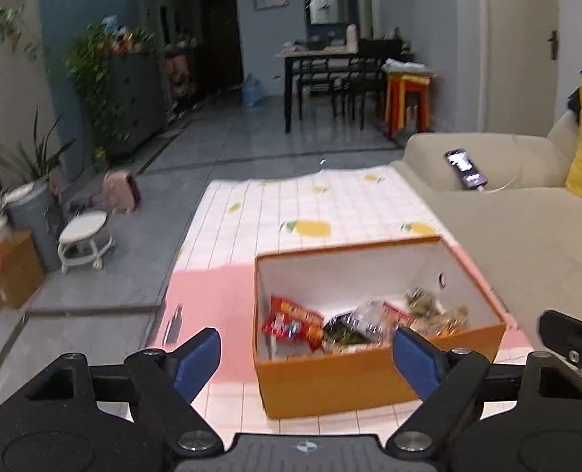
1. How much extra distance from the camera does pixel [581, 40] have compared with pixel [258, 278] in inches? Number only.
22.1
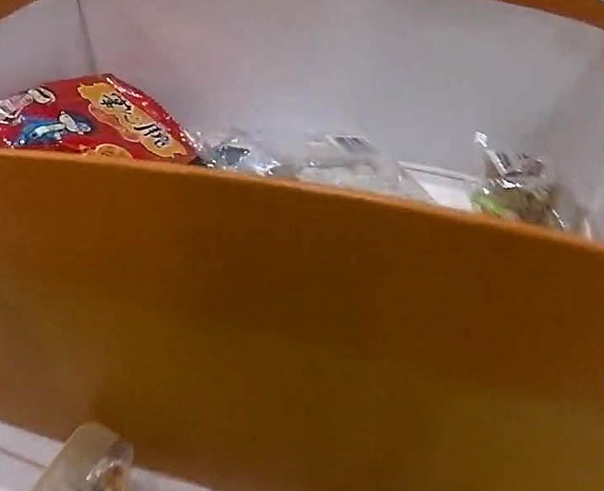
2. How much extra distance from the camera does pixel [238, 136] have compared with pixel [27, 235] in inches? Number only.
8.5
